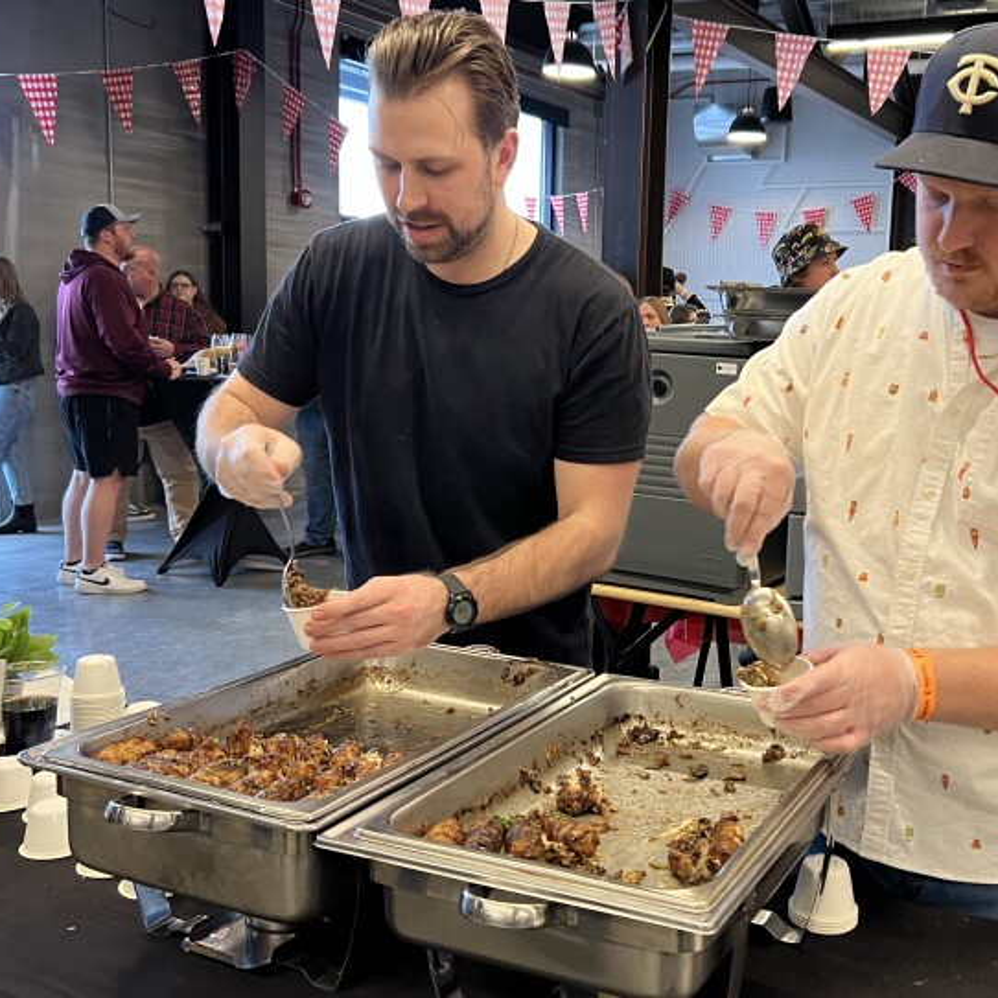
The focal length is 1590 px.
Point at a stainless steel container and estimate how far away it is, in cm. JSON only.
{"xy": [271, 829], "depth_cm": 143.6}
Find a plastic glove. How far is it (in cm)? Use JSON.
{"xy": [847, 696], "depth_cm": 148.3}
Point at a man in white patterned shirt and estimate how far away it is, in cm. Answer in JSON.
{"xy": [995, 498], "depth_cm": 165.1}
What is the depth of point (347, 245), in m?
2.203
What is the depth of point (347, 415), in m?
2.194
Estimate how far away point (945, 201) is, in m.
1.575
